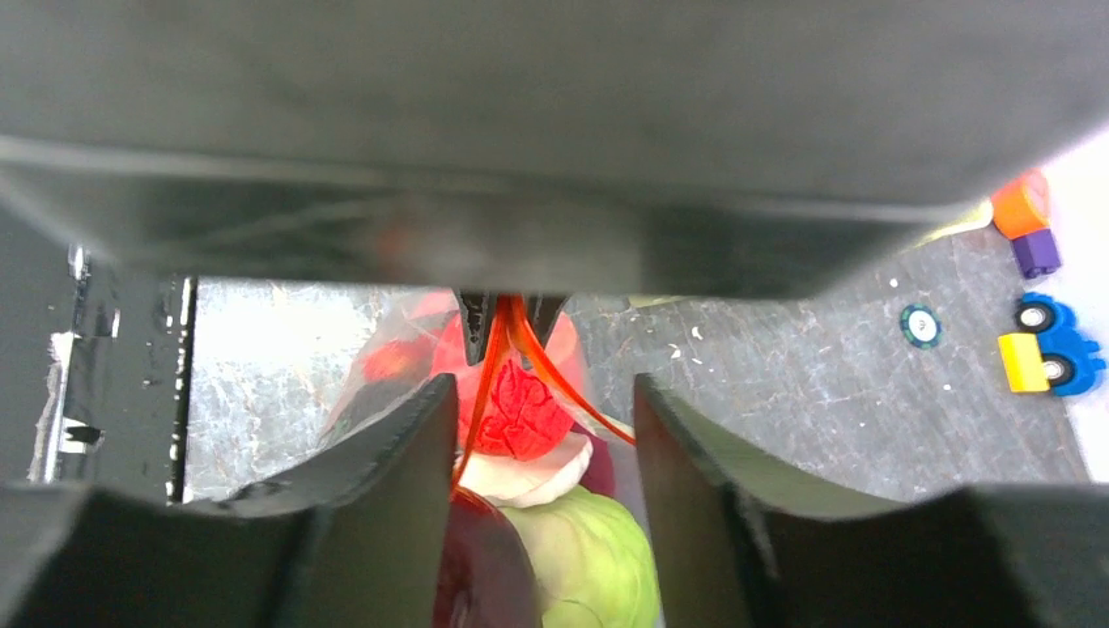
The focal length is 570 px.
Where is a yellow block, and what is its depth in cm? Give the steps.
Pixel: (1022, 359)
Edges: (1015, 332), (1029, 392)
Apparent size = sqrt((1029 - 1015)^2 + (392 - 332)^2) = 62 px
Actual size ≈ 5.2 cm
Depth = focal length * actual size / apparent size = 570 * 5.2 / 62 = 47.8 cm
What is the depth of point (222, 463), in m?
0.342
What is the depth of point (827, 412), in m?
0.444
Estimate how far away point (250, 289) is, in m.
0.374
